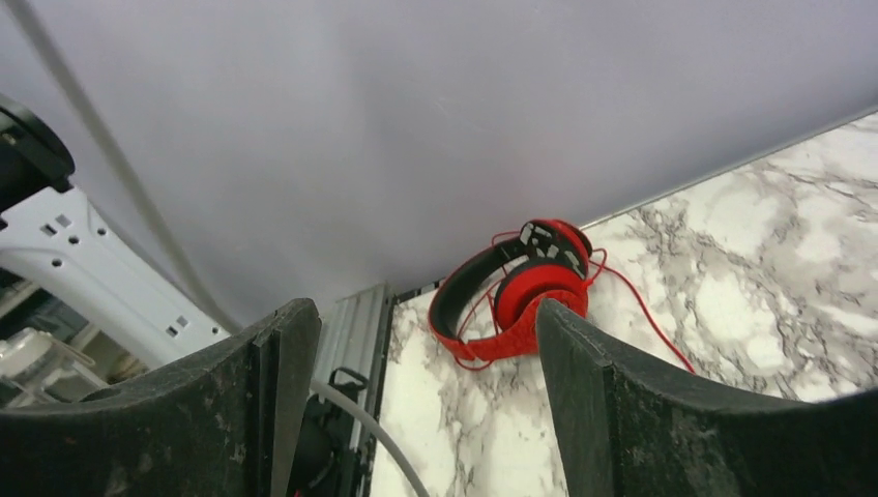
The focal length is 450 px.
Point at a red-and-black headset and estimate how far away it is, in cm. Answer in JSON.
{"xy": [550, 274], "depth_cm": 40.6}
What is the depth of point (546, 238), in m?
0.47
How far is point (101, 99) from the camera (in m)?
0.54
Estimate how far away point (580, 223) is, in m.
0.63
